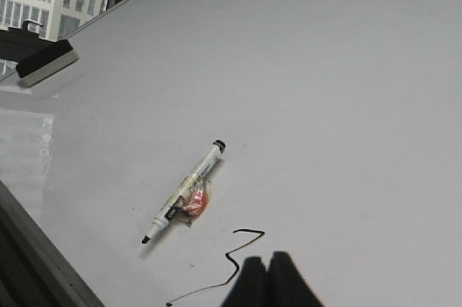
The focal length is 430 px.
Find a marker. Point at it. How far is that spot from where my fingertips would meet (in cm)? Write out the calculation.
Where the fingertips would meet: at (271, 285), depth ≈ 11.7 cm
Marker: at (171, 208), depth ≈ 43.6 cm
Ahead = object depth - fingertip depth = 43.6 - 11.7 = 31.9 cm
Right of the fingertips ≈ -10.0 cm
Down from the fingertips ≈ 0.8 cm
Straight-line distance = √(ahead² + right² + down²) = √(31.9² + (-10.0)² + 0.8²) = 33.4 cm
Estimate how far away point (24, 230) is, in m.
0.51
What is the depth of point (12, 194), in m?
0.57
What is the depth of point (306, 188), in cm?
42.1
